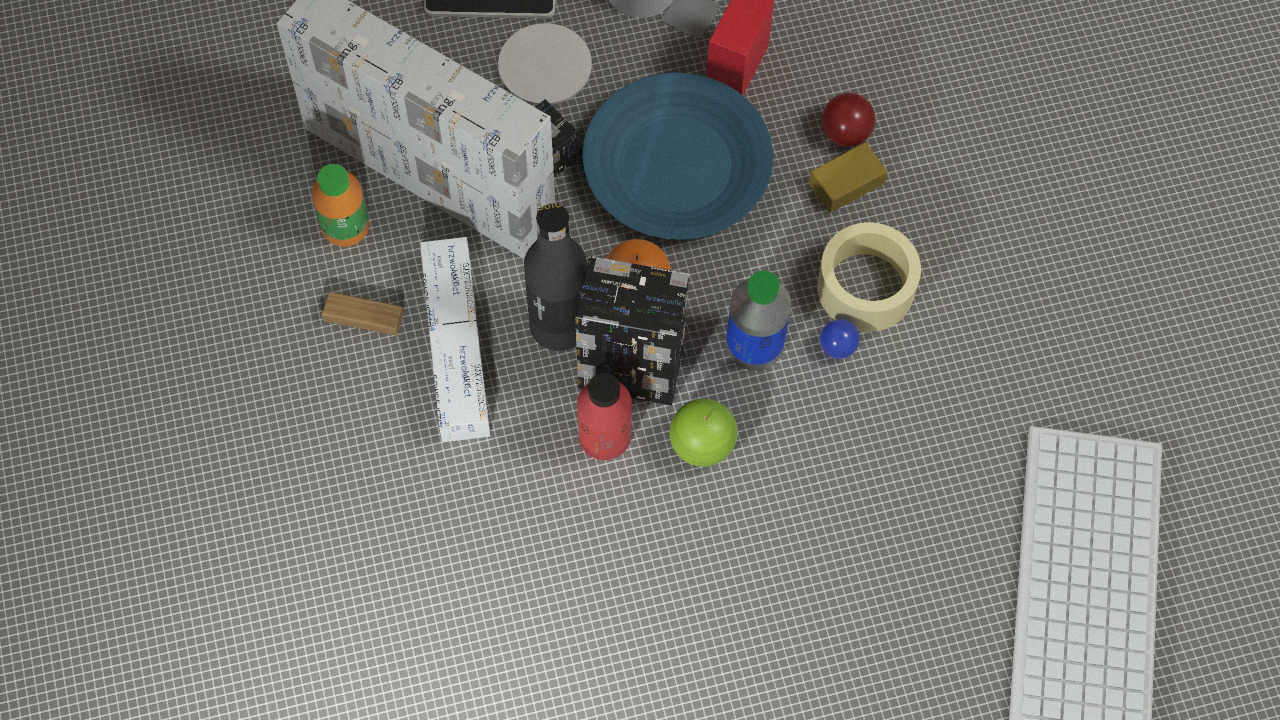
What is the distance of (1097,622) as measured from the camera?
6.321 ft

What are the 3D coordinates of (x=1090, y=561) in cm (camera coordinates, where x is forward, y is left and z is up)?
(195.4, -43.2, -19.3)

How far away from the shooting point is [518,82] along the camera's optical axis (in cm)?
217.3

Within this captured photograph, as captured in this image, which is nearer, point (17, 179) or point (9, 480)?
point (9, 480)

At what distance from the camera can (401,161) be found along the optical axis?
6.790ft

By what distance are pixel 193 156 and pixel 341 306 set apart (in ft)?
0.812

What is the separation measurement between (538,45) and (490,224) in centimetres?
23.9

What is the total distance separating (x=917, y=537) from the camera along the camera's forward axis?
197.7cm

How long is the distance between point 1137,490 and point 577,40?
2.481ft

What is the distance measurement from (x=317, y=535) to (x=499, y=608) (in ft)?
0.631

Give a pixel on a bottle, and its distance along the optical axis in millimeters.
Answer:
[340, 206], 2027 millimeters

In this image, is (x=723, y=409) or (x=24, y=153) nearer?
(x=723, y=409)

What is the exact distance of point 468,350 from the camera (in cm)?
200.7

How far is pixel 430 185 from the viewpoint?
81.77 inches

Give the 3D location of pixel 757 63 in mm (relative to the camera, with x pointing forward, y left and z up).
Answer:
(2176, -126, 317)

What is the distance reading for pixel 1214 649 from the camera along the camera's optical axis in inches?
76.17

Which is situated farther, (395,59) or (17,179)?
(17,179)

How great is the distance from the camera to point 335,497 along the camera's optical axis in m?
1.987
